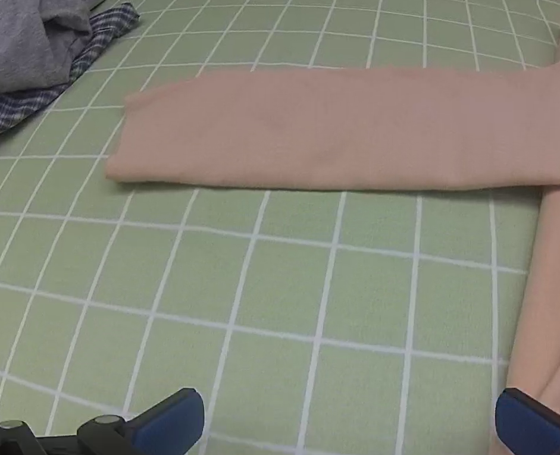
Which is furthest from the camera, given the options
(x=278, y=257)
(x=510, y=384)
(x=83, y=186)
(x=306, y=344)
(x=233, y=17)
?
(x=233, y=17)

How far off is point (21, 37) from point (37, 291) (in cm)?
19.7

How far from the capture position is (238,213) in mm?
218

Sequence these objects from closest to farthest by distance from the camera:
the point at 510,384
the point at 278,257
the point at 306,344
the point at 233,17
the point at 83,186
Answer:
the point at 510,384 → the point at 306,344 → the point at 278,257 → the point at 83,186 → the point at 233,17

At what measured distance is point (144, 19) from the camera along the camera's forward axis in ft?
1.18

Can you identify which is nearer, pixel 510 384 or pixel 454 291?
pixel 510 384

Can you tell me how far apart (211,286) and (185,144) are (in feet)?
0.31

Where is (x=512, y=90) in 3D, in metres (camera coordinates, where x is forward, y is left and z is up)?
(0.258, -0.149, 0.096)

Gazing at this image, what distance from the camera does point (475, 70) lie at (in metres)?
0.27

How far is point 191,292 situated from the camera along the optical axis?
0.20m

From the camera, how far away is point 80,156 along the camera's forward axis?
26.0 cm

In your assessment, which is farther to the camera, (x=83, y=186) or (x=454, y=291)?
(x=83, y=186)

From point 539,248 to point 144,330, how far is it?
0.18 m

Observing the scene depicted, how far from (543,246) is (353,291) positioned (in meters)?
0.09

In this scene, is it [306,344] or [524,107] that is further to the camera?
[524,107]

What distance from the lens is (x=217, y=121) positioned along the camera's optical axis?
0.848 feet

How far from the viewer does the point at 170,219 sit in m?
0.22

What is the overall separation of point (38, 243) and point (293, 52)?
0.669 ft

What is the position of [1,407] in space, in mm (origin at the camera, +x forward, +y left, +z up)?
(173, 140, -80)

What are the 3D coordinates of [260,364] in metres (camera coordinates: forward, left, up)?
(0.173, 0.008, -0.055)

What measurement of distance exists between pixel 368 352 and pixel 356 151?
0.11 meters

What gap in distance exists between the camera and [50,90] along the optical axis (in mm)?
300

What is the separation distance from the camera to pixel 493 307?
17.5 centimetres
